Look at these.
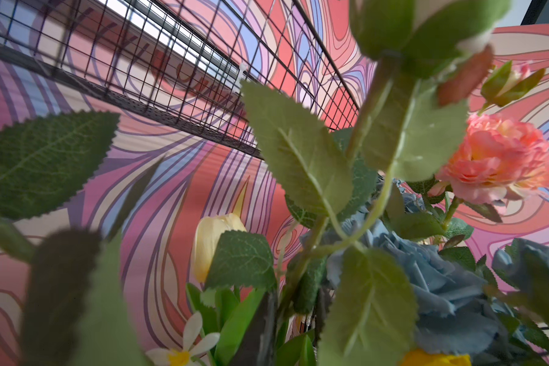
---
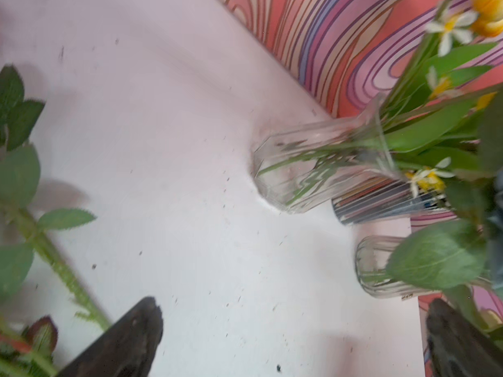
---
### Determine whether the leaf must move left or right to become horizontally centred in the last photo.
left

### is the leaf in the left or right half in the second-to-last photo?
left

